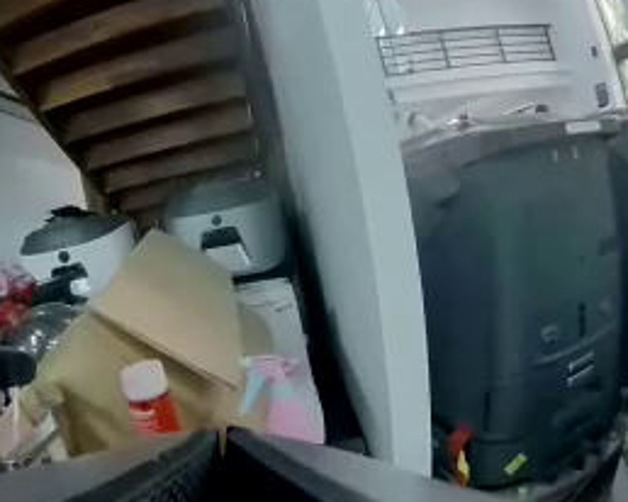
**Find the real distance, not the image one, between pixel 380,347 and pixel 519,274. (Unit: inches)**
14.8 in

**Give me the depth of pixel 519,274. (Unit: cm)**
85.9 cm

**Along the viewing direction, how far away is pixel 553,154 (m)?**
0.835 m

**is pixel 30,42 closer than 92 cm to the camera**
no

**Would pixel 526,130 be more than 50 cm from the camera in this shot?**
yes

